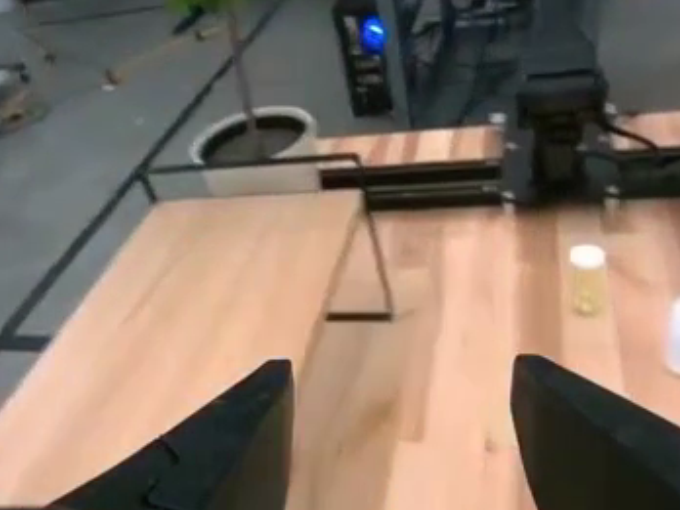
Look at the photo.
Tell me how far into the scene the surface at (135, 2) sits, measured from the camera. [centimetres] 497.9 centimetres
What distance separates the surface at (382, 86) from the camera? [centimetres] 279.7 centimetres
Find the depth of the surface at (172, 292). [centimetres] 47.0 centimetres
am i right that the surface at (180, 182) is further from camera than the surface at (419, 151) no
